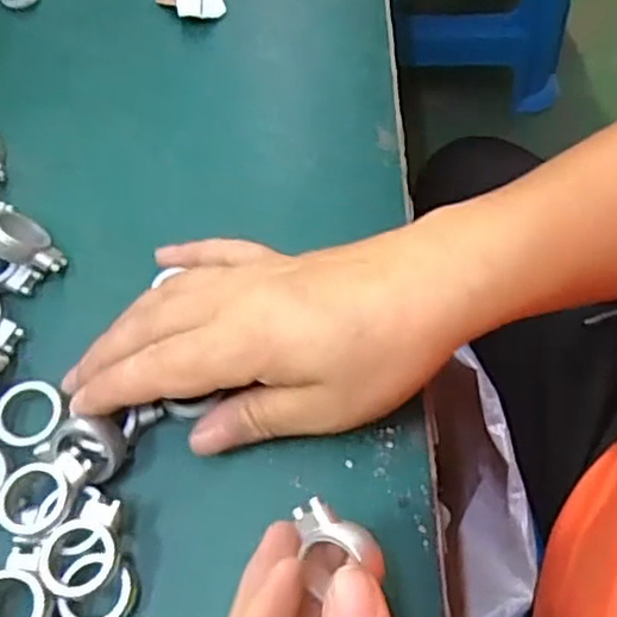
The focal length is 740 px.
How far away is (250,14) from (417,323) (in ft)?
0.721

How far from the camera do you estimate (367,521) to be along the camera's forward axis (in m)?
0.285

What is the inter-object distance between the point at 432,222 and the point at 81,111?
19.2 cm

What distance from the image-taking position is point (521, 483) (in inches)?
19.53

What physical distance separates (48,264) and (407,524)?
0.185 metres

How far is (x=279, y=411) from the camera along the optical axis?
271 millimetres

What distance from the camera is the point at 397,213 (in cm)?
33.9

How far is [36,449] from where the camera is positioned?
0.295 meters

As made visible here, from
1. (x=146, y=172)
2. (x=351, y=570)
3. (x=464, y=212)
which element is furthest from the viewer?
(x=146, y=172)

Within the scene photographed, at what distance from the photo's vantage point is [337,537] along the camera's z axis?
225 millimetres

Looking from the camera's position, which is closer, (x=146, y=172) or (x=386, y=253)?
(x=386, y=253)

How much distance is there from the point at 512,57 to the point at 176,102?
0.854 metres

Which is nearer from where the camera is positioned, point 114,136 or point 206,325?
point 206,325

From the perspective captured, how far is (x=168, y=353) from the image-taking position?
268 millimetres

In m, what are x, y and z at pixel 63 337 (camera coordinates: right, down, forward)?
(-0.101, 0.012, 0.321)

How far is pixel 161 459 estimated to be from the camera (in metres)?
0.303

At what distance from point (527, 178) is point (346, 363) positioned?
4.50 inches

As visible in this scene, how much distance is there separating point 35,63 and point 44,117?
0.035 meters

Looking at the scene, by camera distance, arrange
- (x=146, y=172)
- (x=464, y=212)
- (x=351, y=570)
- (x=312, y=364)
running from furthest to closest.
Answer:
(x=146, y=172)
(x=464, y=212)
(x=312, y=364)
(x=351, y=570)

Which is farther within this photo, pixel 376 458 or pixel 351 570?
pixel 376 458

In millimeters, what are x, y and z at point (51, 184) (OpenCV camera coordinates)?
(-118, -57, 355)

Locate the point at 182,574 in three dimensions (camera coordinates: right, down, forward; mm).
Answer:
(-47, 100, 285)

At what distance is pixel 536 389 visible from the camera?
18.67 inches
